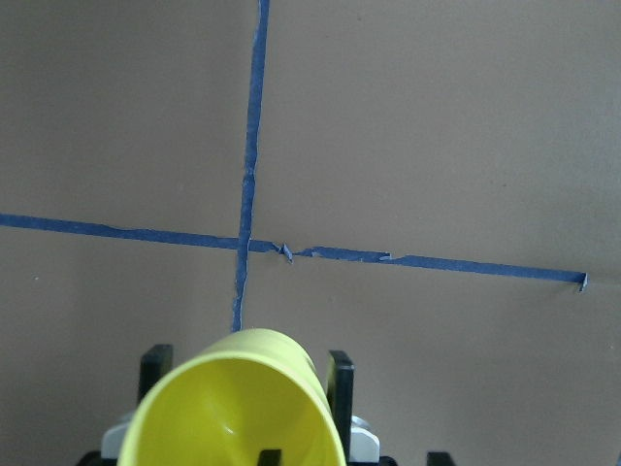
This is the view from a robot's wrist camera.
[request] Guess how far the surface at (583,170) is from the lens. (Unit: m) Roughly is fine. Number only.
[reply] 0.38
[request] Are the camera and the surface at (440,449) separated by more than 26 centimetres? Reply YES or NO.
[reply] YES
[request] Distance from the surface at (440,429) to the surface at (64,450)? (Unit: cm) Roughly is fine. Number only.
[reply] 34
